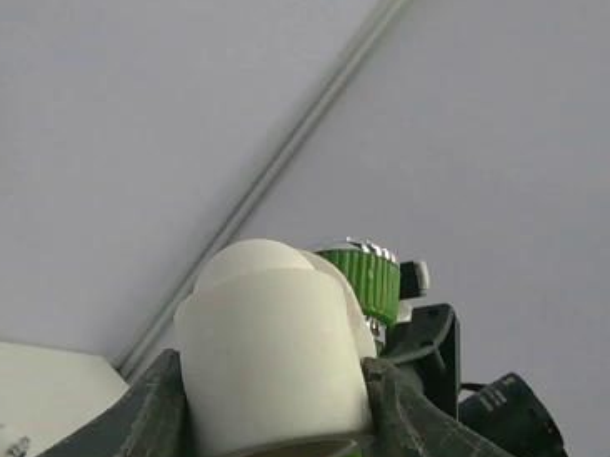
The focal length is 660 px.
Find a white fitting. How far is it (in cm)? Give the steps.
Location: (272, 379)
Edges: (183, 369), (355, 341)
Size in the image = √((355 − 183)² + (369 − 341)²) = 174 px
True size ≈ 3.3 cm
Distance = focal length × true size ÷ size in the image = 660 × 3.3 ÷ 174 = 12.5 cm
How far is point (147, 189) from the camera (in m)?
0.896
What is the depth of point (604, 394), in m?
0.812
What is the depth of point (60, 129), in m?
0.739
